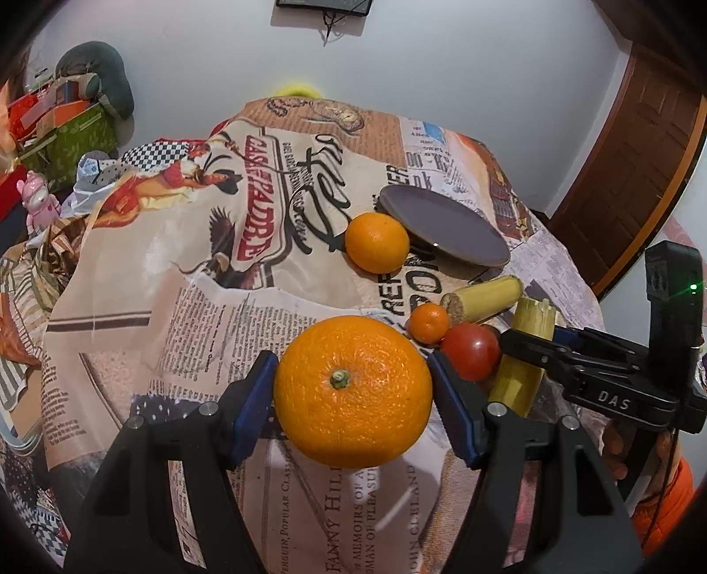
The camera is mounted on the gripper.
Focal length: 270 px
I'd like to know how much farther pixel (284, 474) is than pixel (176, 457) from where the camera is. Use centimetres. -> by 7.7 cm
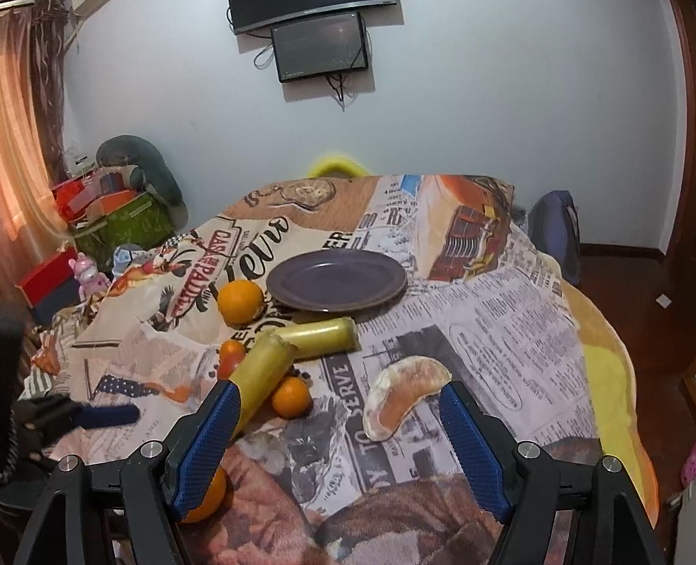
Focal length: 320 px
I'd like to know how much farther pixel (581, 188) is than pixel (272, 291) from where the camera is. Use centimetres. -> by 87.5 cm
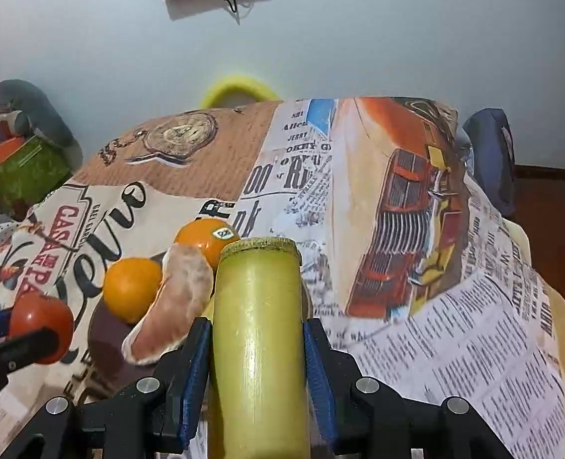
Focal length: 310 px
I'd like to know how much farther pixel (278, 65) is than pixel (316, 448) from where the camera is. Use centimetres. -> by 93.8 cm
